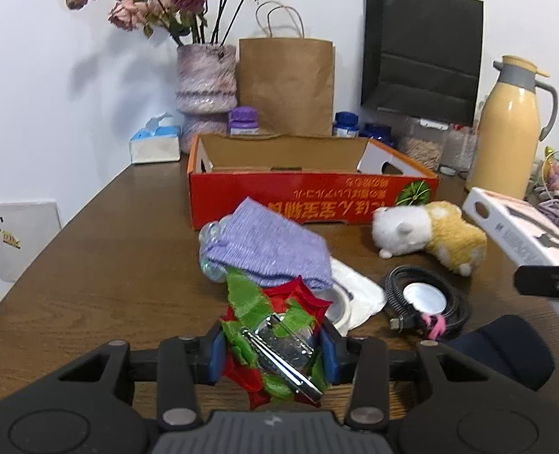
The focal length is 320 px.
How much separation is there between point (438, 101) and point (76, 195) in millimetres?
987

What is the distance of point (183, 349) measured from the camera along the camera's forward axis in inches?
3.50

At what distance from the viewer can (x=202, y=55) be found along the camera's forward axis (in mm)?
554

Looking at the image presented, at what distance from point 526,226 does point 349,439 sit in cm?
20.9

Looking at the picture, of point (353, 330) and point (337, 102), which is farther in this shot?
point (337, 102)

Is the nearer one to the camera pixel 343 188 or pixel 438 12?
pixel 343 188

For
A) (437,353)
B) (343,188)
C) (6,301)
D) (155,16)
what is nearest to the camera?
(437,353)

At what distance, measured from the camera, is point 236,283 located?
13.8 cm

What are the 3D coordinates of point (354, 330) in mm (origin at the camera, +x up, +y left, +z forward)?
(-82, -60, 240)

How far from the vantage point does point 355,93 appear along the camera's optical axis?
2.377 feet

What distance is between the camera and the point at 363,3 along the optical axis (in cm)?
61.4

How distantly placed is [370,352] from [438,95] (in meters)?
0.703

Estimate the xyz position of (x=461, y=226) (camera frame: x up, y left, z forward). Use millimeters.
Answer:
(3, -201, 315)

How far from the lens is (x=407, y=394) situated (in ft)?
0.597

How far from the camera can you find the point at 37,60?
606 millimetres

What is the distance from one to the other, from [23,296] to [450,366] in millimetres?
343

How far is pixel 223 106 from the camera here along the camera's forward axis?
0.620 metres
